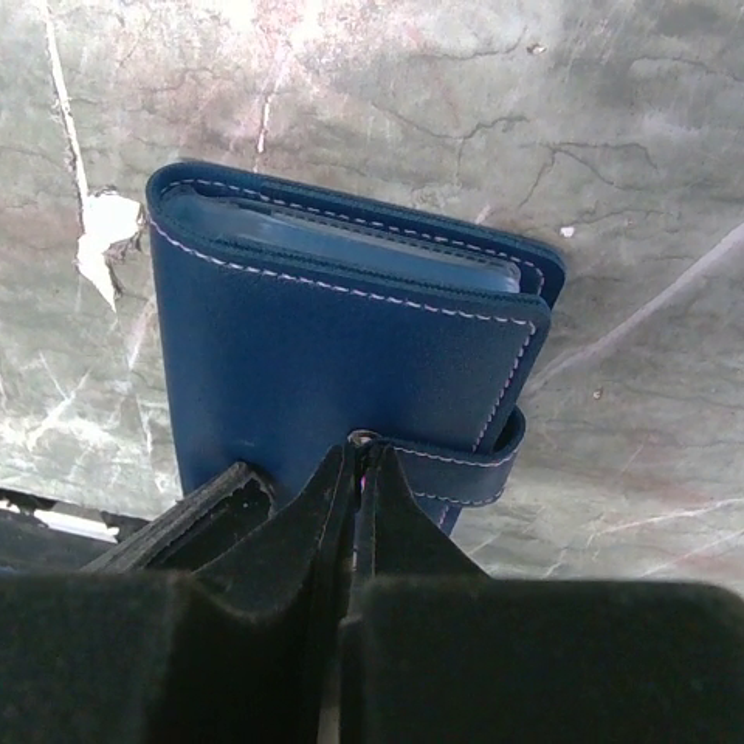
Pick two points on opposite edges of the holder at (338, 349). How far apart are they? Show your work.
Physical size ≈ 7.1 cm
Edge pixels: (160, 319), (517, 400)
Apparent size = √((517 − 160)² + (400 − 319)²) = 366 px
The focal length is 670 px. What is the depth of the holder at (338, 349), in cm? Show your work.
Distance from the camera = focal length × physical size ÷ apparent size = 670 × 7.1 ÷ 366 = 13.0 cm
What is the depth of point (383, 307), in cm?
11.9
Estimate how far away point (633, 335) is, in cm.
13.5
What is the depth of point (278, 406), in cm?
14.5
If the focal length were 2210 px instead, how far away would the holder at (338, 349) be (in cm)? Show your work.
Distance from the camera = focal length × physical size ÷ apparent size = 2210 × 7.1 ÷ 366 = 42.9 cm
